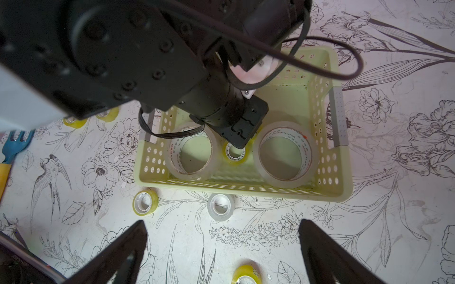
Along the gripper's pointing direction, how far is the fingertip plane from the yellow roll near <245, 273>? 7.3 cm
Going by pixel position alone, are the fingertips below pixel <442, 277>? no
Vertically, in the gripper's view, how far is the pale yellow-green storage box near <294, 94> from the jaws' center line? up by 2.1 cm
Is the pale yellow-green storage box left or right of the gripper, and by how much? right by 13.9 cm
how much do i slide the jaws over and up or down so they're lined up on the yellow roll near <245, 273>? right by 3.4 cm and down by 19.5 cm
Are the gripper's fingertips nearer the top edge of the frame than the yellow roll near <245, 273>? yes
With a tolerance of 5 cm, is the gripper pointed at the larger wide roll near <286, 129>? no
